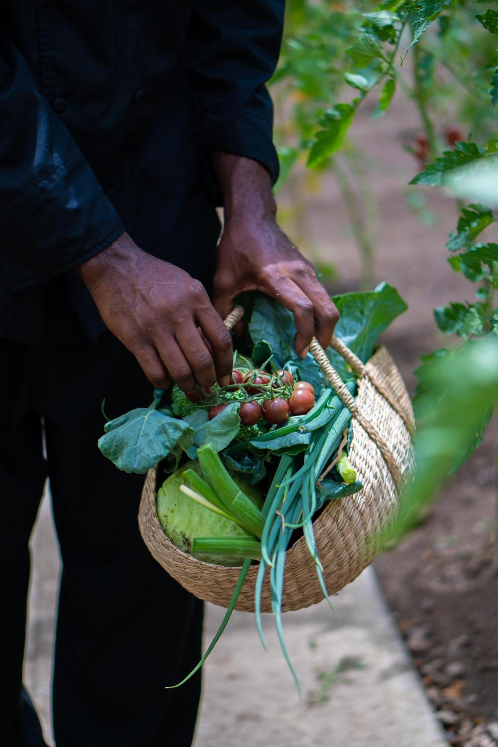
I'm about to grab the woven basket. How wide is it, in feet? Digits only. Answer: 1.0
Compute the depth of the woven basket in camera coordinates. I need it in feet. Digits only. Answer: 4.1
